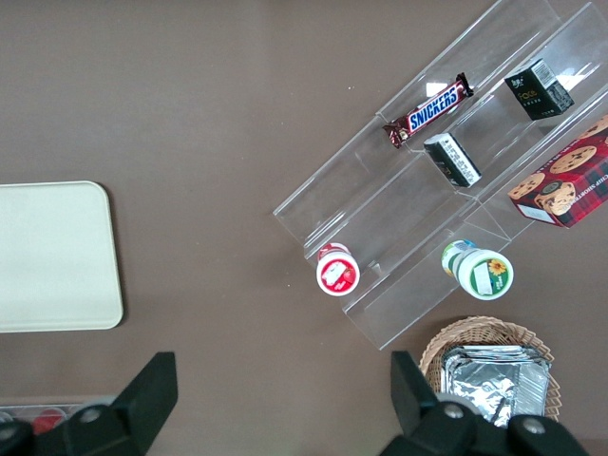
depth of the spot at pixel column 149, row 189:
0.62m
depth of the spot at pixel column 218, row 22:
0.58m
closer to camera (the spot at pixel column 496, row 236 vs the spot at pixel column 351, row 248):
the spot at pixel column 496, row 236
